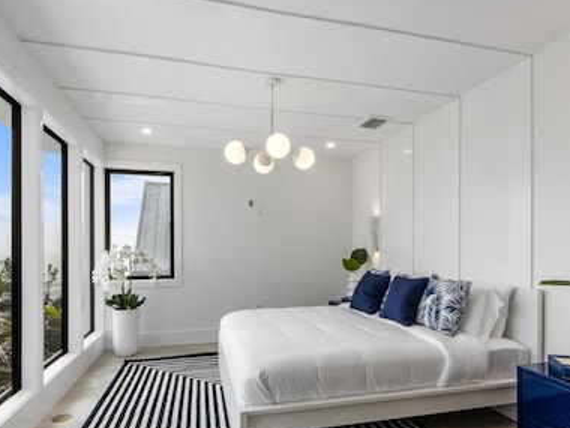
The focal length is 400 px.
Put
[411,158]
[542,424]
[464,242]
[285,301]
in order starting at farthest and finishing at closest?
[285,301] > [411,158] > [464,242] > [542,424]

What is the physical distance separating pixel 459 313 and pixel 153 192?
415 cm

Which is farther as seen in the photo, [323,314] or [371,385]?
[323,314]

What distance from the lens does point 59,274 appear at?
3897mm

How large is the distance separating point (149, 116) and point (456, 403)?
12.8ft

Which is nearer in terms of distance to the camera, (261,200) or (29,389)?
(29,389)

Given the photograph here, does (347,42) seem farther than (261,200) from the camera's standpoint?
No

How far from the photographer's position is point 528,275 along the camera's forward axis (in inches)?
114

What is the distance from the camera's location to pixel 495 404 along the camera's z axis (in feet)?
8.76

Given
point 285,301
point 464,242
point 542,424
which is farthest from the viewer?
point 285,301

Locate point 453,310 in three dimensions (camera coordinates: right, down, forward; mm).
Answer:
(1285, 739, 2940)

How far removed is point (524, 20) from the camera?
8.41 feet

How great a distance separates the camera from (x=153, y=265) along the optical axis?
199 inches

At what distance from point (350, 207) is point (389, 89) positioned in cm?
264

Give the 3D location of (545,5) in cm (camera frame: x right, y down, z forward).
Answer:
(151, -119, 241)

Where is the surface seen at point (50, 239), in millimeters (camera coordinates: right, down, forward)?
(-2168, 255, 3719)

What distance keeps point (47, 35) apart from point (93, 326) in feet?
11.6

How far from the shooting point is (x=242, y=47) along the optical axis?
2875 millimetres

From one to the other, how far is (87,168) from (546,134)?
4847 millimetres

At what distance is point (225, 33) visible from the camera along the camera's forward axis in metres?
2.70

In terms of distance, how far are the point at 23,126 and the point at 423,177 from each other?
3654 mm

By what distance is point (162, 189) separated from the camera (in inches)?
217

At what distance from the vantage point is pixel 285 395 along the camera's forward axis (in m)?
2.26
